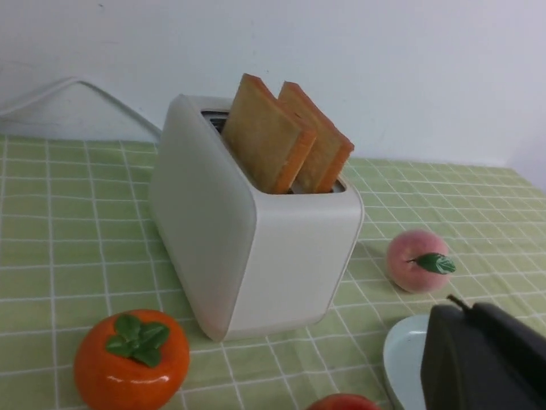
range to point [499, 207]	98.5 cm
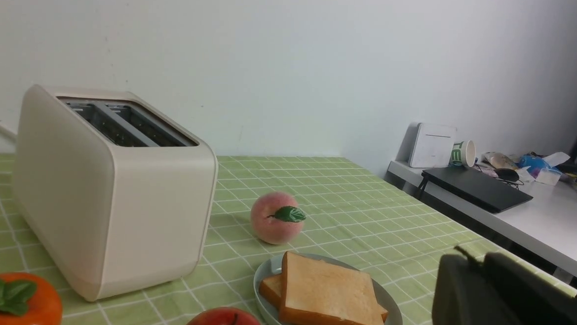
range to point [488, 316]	8.6 cm
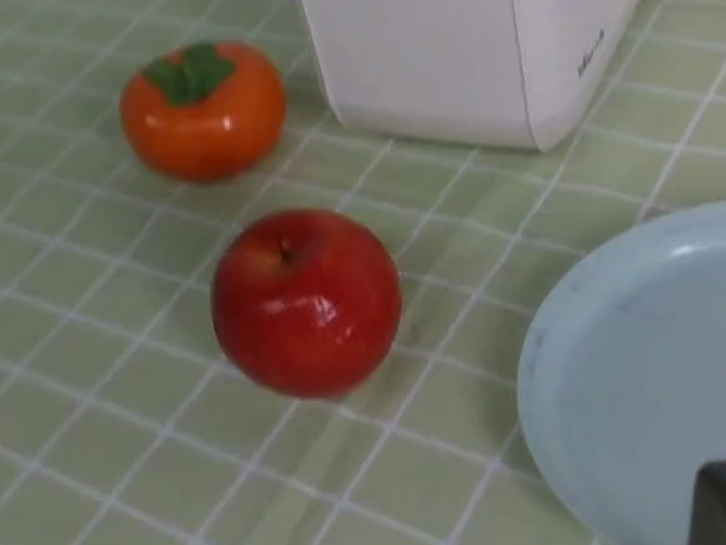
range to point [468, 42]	50.1 cm
